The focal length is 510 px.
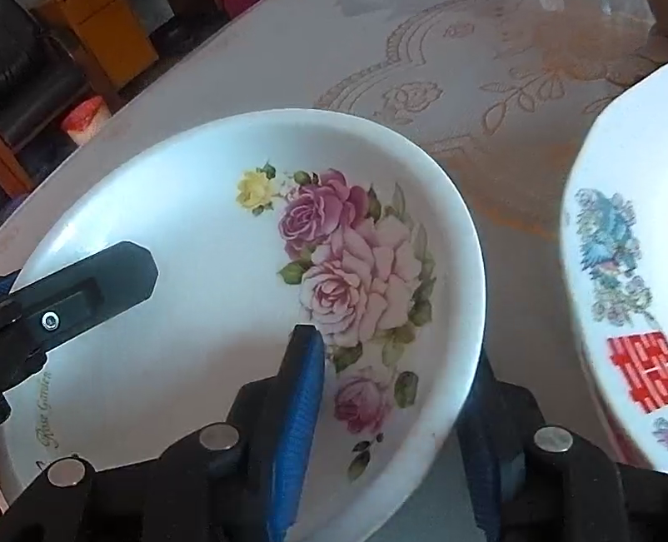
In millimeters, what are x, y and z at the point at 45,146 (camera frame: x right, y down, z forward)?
(-1434, -556, 2181)

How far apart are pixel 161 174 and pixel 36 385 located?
8.6 cm

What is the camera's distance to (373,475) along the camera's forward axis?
0.09 m

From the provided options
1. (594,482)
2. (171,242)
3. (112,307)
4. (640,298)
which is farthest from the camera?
(171,242)

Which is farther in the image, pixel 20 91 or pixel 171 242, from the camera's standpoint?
pixel 20 91

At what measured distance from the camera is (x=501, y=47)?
26.2 centimetres

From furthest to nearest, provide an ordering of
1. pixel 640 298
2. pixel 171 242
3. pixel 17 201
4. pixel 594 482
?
pixel 17 201
pixel 171 242
pixel 640 298
pixel 594 482

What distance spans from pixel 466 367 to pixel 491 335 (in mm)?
66

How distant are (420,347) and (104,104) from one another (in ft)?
7.95

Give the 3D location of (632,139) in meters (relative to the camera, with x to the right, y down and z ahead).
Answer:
(0.093, -0.039, 0.137)

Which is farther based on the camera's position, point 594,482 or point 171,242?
point 171,242

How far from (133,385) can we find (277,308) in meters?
0.05

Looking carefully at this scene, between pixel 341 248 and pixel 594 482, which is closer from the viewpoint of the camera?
pixel 594 482

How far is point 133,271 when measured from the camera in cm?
14.4

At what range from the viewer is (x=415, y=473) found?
9.1cm

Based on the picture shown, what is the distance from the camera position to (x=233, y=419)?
9.1cm

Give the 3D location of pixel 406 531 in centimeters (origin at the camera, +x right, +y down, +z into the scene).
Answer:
(1.9, 7.4, 13.0)

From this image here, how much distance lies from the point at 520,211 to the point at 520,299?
0.04 m

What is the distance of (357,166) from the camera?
5.98 inches

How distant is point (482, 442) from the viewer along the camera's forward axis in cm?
8.2

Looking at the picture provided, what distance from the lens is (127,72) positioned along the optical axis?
2.37 metres

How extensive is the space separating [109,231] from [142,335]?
41 millimetres

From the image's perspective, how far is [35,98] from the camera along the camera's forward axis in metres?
2.02
